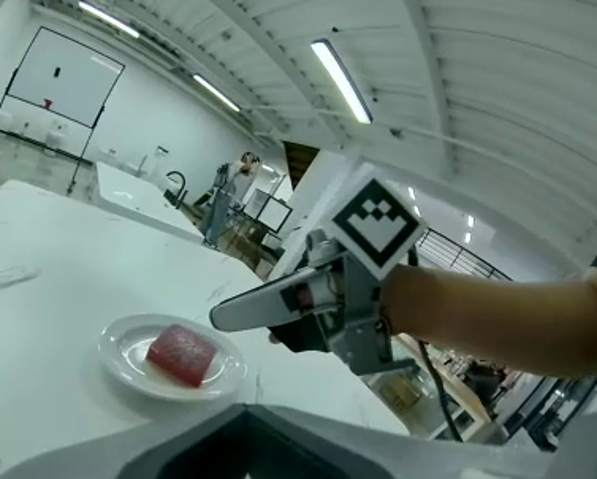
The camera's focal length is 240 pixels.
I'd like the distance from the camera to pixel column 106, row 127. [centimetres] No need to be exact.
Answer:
379
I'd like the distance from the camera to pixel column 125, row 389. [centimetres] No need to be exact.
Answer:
14
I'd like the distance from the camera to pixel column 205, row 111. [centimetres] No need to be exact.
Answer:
498
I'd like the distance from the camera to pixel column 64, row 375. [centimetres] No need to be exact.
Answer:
11
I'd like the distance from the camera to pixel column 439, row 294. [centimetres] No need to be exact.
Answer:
20
